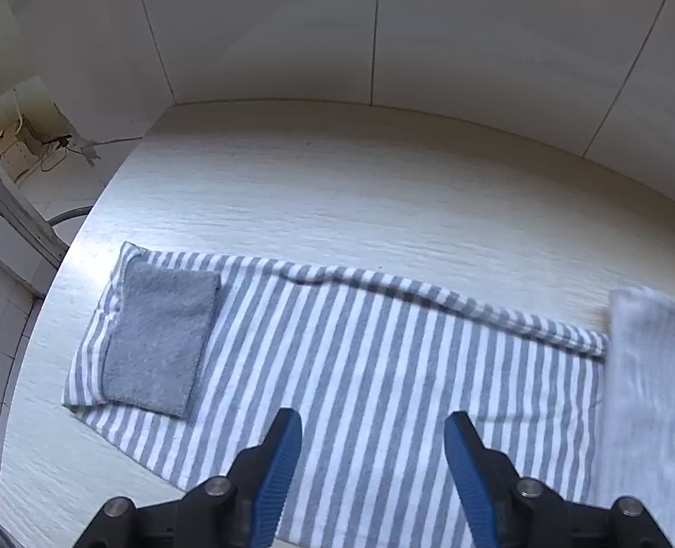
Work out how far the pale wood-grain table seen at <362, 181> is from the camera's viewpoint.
I'd estimate 9.7 inches.
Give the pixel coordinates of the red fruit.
There isn't a red fruit in this view.
